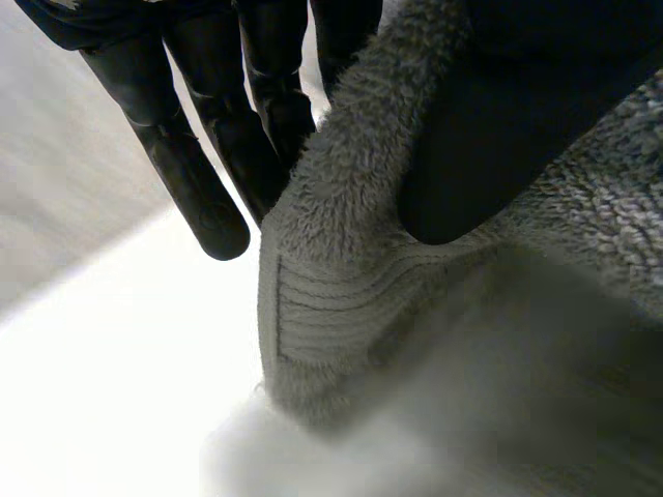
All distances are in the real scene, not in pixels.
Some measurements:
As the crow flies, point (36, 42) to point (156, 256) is 11.3 inches.
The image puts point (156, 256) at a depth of 20.6 inches.
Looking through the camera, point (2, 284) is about 18.2 inches away.
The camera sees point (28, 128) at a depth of 18.8 inches.
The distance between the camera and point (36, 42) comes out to 18.9 inches.
